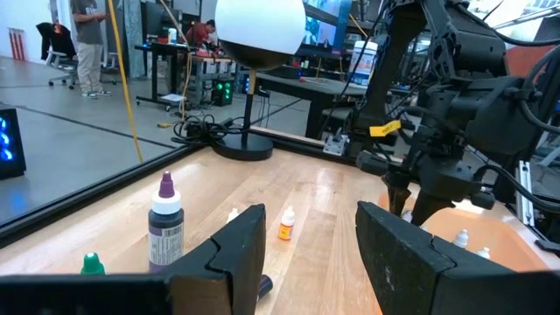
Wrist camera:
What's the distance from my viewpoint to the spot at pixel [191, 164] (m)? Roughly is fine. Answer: Measured from the camera, the spot at pixel [191, 164] is 0.60 m away.
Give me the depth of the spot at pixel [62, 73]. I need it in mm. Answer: The depth of the spot at pixel [62, 73] is 5060 mm.
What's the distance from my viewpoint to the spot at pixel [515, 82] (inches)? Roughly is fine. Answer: The depth of the spot at pixel [515, 82] is 11 in.
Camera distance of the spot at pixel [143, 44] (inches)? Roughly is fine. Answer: The range from the camera to the spot at pixel [143, 44] is 167 in.
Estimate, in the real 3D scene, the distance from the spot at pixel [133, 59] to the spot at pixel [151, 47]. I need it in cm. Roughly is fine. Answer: The distance of the spot at pixel [133, 59] from the spot at pixel [151, 47] is about 80 cm.
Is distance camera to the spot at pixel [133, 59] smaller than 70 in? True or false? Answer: false
